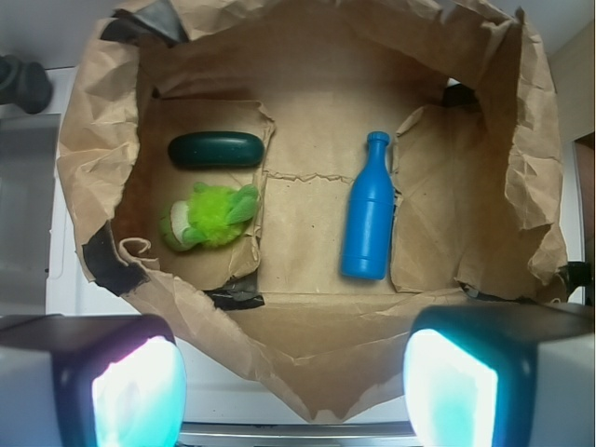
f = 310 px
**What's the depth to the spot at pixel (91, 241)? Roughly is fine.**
12cm.

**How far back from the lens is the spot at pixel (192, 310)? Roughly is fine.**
11cm.

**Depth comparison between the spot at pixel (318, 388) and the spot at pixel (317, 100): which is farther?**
The spot at pixel (317, 100).

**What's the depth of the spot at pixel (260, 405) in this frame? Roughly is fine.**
22cm.

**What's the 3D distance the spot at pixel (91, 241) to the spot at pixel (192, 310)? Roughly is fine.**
5cm.

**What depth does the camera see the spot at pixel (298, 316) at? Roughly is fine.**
22cm.

